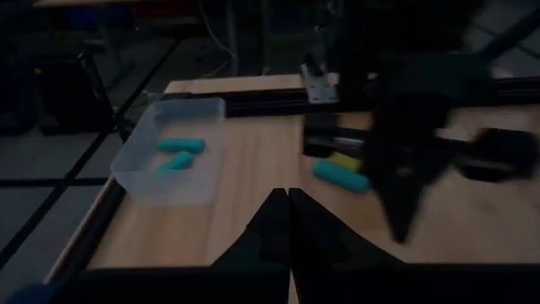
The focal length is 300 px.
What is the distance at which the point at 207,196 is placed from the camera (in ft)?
1.303

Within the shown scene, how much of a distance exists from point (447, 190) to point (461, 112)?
22.1 cm

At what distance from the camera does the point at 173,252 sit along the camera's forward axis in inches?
13.34

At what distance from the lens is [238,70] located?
2.713 m

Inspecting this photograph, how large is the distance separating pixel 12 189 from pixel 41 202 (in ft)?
0.856

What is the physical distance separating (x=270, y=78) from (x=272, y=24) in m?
2.118

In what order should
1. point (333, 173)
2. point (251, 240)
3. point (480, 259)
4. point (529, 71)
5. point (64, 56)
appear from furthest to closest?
1. point (64, 56)
2. point (529, 71)
3. point (333, 173)
4. point (480, 259)
5. point (251, 240)

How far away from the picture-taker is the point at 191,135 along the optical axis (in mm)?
512

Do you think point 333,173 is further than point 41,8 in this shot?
No

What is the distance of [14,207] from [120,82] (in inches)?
57.43

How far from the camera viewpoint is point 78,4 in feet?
7.632

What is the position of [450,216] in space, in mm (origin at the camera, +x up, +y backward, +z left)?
(-77, -364, -214)

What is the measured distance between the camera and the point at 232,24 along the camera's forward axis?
2.698 metres

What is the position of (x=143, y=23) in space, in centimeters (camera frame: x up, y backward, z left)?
(148.1, -342.7, 146.7)

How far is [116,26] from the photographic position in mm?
3278

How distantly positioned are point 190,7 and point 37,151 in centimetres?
215.0

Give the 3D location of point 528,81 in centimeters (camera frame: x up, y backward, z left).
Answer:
(13.2, -58.0, -48.7)

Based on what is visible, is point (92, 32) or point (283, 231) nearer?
point (283, 231)

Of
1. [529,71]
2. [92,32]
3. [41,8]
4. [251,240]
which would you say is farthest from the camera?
[92,32]

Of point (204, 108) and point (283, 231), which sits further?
point (204, 108)

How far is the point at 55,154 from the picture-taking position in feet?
6.120

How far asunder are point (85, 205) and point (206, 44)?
7.758 ft

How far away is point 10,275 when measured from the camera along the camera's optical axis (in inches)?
47.24
